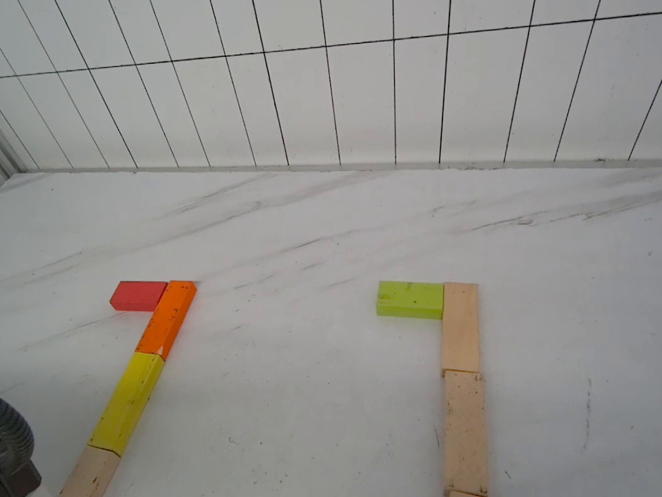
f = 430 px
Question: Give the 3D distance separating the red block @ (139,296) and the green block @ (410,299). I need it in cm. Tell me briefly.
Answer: The distance separating the red block @ (139,296) and the green block @ (410,299) is roughly 28.4 centimeters.

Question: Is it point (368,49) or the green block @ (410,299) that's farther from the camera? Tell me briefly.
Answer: Comparing point (368,49) with the green block @ (410,299), the object at greater depth is point (368,49).

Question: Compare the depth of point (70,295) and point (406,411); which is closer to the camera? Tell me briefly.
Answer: Of point (70,295) and point (406,411), nearest the camera position is point (406,411).

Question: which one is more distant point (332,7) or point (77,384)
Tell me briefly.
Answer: Of the two, point (332,7) and point (77,384), the farther is point (332,7).

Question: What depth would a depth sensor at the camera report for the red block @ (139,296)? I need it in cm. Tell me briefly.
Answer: From the viewpoint of this photo, the red block @ (139,296) is 44.8 centimeters away.

